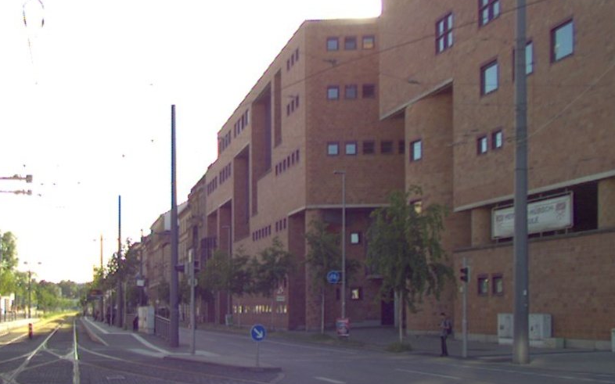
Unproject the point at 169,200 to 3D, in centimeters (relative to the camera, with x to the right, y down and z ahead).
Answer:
(-568, 29, 3190)

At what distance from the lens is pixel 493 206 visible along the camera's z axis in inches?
1597

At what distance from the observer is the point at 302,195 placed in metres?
56.0

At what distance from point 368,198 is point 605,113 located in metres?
24.1

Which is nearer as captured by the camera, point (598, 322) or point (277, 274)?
point (598, 322)

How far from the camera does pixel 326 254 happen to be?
4336 centimetres

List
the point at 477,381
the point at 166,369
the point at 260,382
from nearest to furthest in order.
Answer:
the point at 260,382, the point at 477,381, the point at 166,369

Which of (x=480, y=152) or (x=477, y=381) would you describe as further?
(x=480, y=152)

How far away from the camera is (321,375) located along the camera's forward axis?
15775 mm

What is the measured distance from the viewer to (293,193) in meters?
58.1

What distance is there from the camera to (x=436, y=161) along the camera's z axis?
4538 cm

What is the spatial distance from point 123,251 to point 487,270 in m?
20.7

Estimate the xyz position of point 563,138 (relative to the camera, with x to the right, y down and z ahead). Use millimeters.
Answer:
(10104, -1922, 34731)

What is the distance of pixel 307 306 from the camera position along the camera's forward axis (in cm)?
5480

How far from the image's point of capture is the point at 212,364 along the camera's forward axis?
60.0 feet

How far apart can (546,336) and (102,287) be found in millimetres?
44623

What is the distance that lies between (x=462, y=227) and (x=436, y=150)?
4.36 m

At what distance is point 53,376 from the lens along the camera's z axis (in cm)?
1436

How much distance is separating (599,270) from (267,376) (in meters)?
20.4

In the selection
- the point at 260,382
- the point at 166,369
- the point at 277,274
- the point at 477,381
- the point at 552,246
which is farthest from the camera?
the point at 277,274

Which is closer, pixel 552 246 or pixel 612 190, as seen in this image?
pixel 612 190

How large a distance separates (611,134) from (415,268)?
847cm

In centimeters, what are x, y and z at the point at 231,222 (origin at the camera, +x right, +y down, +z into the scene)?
(-778, 302, 8014)
